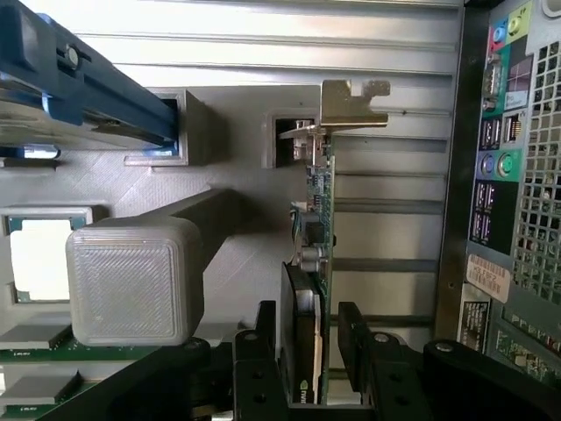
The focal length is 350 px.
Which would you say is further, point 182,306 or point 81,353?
point 81,353

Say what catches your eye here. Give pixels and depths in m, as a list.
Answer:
- gpu (321, 197): 0.151 m

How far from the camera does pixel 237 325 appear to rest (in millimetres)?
219

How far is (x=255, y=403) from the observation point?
0.073 meters

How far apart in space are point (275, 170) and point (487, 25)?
144 millimetres

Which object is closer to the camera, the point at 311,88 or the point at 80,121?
the point at 80,121

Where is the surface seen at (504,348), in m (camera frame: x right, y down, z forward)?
(0.126, 0.075, 0.191)

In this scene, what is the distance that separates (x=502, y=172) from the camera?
17.9cm

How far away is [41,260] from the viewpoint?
0.666ft

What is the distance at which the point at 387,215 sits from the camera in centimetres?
22.5

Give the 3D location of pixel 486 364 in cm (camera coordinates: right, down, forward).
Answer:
(5.5, 4.0, 9.1)

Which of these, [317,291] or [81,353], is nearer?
[317,291]

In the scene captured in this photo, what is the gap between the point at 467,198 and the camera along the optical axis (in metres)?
0.204

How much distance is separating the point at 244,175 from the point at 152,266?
0.460 feet

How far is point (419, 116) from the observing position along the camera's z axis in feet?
0.709

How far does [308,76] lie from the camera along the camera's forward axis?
213mm

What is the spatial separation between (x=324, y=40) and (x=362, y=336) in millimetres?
175

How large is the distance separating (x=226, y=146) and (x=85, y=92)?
120mm
